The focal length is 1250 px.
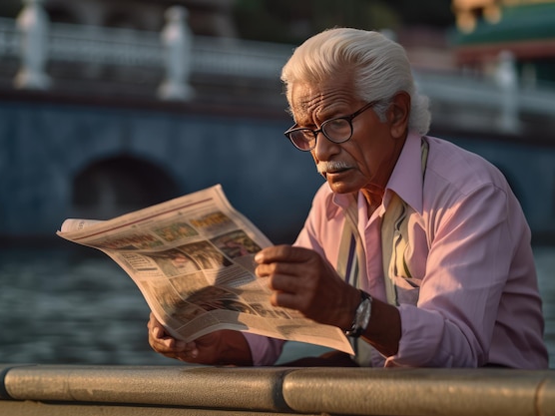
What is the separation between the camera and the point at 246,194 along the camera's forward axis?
51.4ft

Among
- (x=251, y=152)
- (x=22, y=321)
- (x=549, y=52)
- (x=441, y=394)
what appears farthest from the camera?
(x=549, y=52)

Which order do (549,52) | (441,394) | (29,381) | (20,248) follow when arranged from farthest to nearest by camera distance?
1. (549,52)
2. (20,248)
3. (29,381)
4. (441,394)

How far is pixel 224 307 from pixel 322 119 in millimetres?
371

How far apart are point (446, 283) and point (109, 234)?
557 mm

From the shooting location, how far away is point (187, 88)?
14920 millimetres

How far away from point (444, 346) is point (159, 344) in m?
0.61

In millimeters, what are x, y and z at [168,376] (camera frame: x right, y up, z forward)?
(-192, -296, 2200)

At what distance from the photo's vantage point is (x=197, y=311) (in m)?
2.22

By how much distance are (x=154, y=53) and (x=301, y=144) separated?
12468 mm

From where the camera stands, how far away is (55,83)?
1441cm

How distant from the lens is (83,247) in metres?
13.5

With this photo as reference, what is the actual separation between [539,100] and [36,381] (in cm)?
1715

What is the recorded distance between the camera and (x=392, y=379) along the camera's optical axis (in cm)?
191

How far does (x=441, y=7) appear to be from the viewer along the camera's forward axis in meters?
33.8

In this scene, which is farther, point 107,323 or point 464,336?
point 107,323

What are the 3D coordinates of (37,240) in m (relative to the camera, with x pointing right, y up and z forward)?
(-2.61, -0.36, 13.63)

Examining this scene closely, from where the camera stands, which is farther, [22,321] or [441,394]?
[22,321]

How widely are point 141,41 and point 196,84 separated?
1.77 meters

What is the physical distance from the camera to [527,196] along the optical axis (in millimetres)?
18558

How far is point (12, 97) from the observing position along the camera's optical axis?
1340 cm

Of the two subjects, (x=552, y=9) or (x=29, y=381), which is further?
(x=552, y=9)

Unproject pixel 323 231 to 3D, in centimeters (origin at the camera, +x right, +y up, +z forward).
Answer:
(9, -5, 251)
